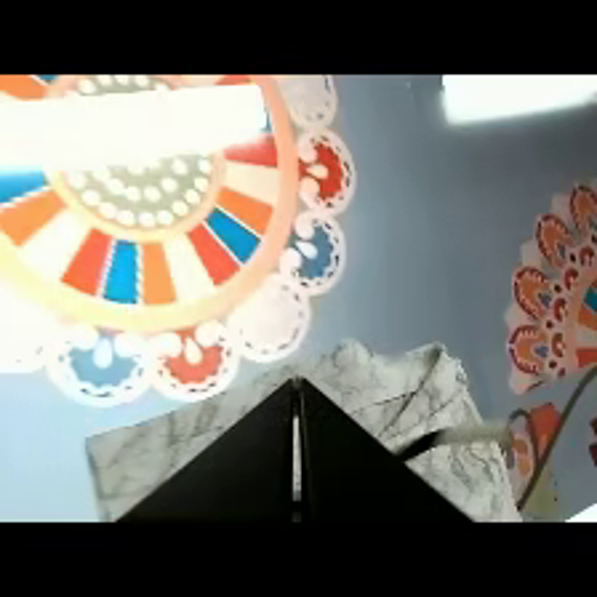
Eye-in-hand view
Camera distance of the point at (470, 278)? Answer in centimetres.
About 51.8 centimetres.

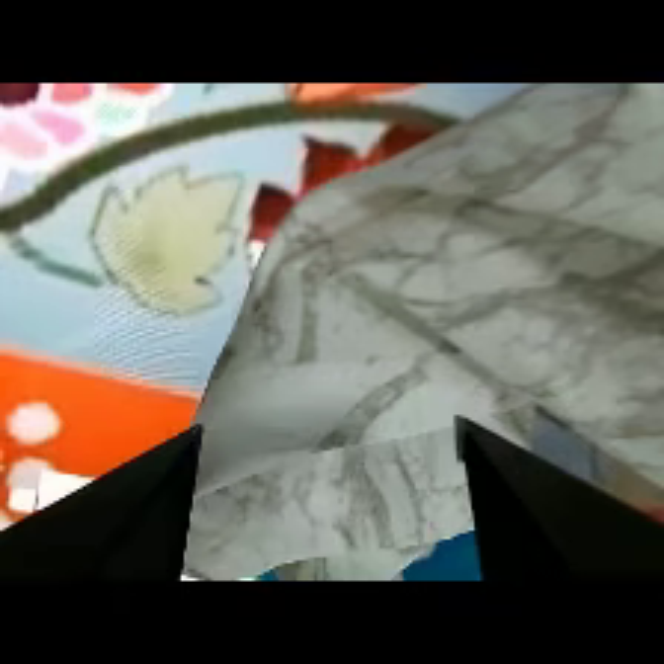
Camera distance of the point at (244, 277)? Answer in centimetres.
About 23.5 centimetres.

